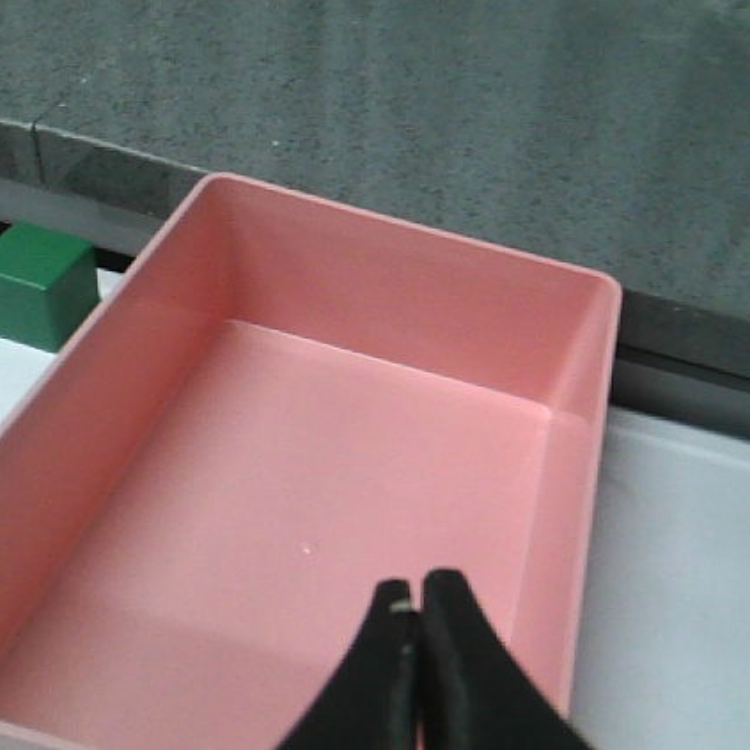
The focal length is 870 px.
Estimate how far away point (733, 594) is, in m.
0.47
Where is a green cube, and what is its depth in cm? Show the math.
Position in the image: (36, 277)
Endpoints: (16, 341), (49, 231)
Size in pixels = √((49 - 16)² + (341 - 231)²) = 115 px
Real size ≈ 6.7 cm
Depth = focal length · real size / size in pixels = 870 · 6.7 / 115 = 50.7 cm
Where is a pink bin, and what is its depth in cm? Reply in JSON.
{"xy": [323, 398], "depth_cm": 51.5}
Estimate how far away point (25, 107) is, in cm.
51.2
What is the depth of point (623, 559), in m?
0.48
